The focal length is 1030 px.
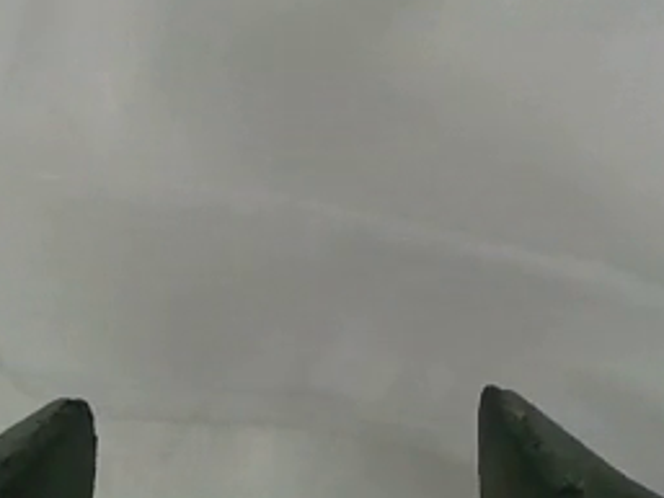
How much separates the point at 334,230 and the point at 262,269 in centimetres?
1.8

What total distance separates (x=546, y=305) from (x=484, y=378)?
20mm

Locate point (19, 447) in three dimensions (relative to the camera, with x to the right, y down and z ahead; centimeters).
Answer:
(-3.7, 2.3, 11.8)

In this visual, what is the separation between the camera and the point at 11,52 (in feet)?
0.759

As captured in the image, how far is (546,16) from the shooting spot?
197mm

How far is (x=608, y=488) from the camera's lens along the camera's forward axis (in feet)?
0.336

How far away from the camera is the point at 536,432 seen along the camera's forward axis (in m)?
0.123

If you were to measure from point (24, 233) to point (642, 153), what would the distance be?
0.136 m

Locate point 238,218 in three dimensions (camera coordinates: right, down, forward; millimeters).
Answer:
(-20, -6, 219)

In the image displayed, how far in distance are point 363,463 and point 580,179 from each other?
0.248ft

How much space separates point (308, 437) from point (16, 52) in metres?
0.108

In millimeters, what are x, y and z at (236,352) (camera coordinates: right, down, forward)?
(-21, 23, 223)

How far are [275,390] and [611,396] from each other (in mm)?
71

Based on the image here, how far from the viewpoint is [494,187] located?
8.10 inches

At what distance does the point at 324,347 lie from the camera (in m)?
0.218

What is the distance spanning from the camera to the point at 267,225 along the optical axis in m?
0.217

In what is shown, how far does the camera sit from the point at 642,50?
0.193 metres

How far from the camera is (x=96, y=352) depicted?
23.3cm
